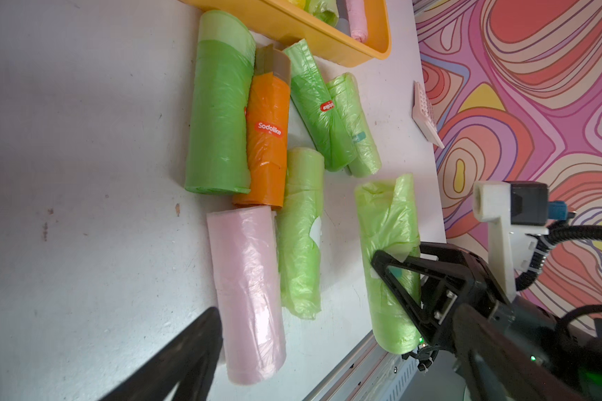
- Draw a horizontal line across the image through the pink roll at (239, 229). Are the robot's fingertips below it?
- Yes.
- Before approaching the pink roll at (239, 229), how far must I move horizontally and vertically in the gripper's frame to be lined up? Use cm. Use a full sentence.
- The gripper should go 7.5 cm to the left and 2.2 cm down.
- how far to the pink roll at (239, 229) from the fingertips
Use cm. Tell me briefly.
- 11.9 cm away.
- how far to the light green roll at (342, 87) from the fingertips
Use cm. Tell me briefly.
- 27.3 cm away.
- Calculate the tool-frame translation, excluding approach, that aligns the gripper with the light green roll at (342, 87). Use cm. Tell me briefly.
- Go 1.0 cm to the right and 5.9 cm up.
